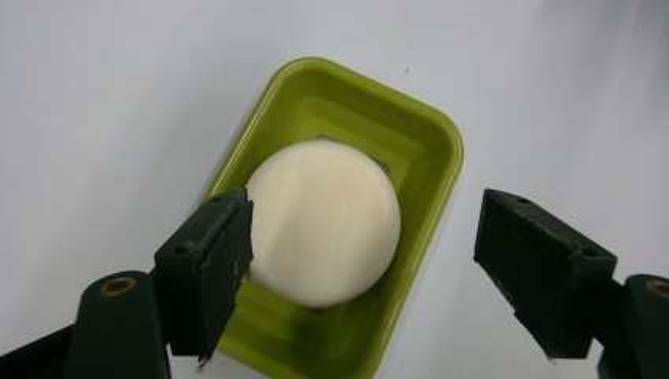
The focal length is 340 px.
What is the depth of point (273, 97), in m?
0.15
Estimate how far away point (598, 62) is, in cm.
20.2
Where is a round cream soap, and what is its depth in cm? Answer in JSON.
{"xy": [322, 232], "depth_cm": 12.7}
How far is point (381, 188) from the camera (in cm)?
13.3
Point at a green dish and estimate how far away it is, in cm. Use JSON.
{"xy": [429, 150], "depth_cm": 16.3}
